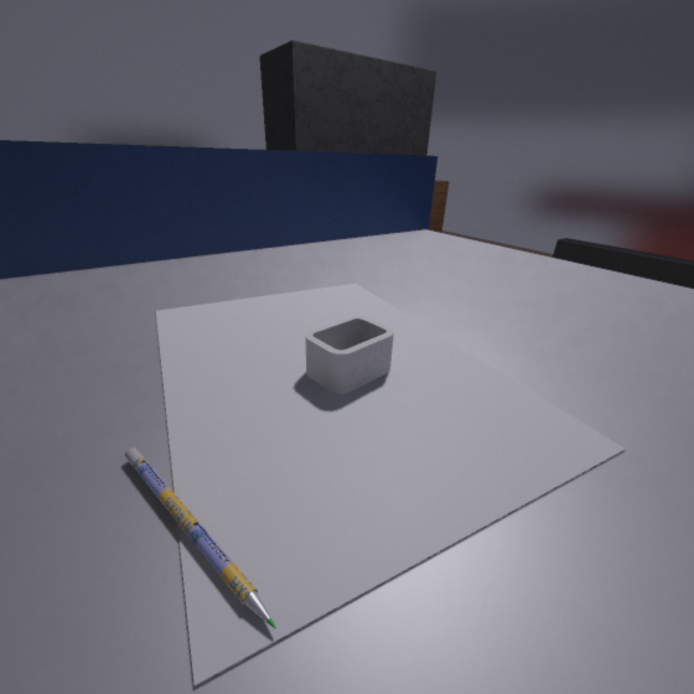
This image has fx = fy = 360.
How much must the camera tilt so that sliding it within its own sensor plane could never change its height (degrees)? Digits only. 62
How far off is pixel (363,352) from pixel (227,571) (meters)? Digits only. 0.181
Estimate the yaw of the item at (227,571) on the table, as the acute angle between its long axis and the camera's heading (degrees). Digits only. 50
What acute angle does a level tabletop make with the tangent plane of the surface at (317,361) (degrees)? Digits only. 90
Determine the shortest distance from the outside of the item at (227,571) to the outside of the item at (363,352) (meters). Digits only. 0.140
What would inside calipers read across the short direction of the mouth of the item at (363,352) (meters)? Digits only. 0.041
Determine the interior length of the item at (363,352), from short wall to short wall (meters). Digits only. 0.060
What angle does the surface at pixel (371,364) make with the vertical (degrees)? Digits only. 0
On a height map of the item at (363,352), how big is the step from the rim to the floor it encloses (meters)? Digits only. 0.032
